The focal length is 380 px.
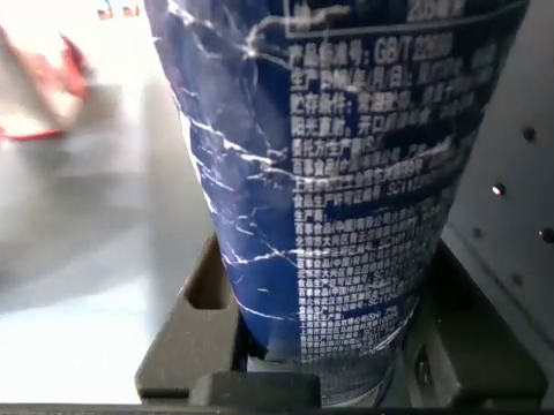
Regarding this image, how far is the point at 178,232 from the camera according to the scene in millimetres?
280

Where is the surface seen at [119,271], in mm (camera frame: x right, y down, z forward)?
(-105, 43, 257)

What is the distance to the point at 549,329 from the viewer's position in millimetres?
137

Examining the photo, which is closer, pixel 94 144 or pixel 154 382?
pixel 154 382

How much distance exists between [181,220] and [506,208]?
0.218 metres

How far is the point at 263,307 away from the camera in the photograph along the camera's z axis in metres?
0.077

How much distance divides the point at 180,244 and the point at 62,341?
90 mm

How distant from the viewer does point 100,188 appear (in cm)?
32.2

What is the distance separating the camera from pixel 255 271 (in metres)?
0.070

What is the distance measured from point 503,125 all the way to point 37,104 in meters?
0.354

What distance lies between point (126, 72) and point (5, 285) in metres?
0.301

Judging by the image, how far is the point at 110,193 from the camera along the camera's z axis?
12.47 inches

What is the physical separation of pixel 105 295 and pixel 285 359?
0.193 metres

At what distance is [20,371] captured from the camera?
0.212 m

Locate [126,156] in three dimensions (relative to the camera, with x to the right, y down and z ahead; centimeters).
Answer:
(-13.7, -4.7, 34.8)

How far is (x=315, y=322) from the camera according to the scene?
7.7cm

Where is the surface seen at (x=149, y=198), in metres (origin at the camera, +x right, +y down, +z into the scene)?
(-0.103, -0.007, 0.309)

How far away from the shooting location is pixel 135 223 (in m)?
0.291

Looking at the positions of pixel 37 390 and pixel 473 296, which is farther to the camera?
pixel 37 390

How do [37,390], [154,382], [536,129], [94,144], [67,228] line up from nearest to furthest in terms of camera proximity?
[154,382], [536,129], [37,390], [67,228], [94,144]

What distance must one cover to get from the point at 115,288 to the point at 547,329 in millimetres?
233

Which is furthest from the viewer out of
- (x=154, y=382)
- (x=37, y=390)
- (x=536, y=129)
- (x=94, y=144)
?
(x=94, y=144)

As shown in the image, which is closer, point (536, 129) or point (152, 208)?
point (536, 129)
